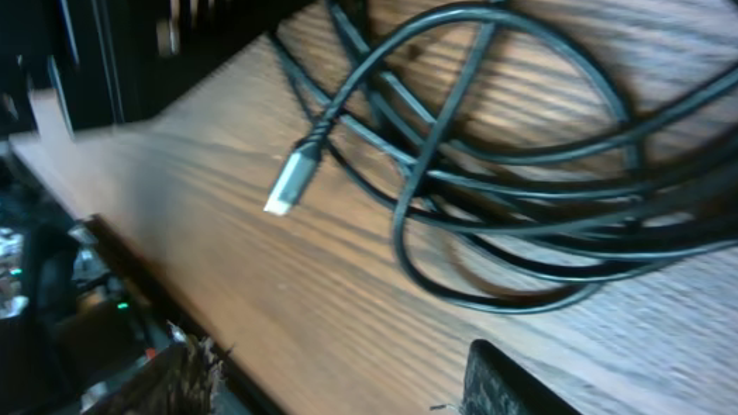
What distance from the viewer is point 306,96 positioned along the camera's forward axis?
18.9 centimetres

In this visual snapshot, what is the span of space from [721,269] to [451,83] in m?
0.084

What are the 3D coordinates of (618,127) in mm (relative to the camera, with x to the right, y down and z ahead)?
(61, -20, 114)

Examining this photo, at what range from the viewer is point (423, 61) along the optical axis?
14.5 centimetres

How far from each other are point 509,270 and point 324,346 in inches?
5.38

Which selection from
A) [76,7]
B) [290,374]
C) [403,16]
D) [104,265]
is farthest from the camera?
[104,265]

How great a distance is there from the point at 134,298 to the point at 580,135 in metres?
0.396

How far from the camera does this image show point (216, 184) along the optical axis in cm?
27.4

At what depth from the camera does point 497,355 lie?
0.085 meters

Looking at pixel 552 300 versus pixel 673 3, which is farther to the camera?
pixel 552 300

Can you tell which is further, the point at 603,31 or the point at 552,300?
the point at 552,300

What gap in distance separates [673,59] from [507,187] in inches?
1.96

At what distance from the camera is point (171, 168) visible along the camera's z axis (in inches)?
12.27

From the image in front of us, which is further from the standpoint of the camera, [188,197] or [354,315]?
[188,197]

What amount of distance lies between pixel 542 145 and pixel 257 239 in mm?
180

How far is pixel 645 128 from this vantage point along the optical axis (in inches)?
4.31

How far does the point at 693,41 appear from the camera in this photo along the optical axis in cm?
10.0

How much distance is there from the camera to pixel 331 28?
0.164m

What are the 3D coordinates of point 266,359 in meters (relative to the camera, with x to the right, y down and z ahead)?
(-0.071, 0.106, 0.318)

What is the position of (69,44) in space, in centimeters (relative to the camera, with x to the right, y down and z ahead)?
(-5.8, -3.2, 8.4)

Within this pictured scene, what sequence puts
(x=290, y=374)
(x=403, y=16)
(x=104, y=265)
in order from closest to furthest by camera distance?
1. (x=403, y=16)
2. (x=290, y=374)
3. (x=104, y=265)

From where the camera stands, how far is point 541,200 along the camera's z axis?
5.34 inches

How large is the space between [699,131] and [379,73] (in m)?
0.091
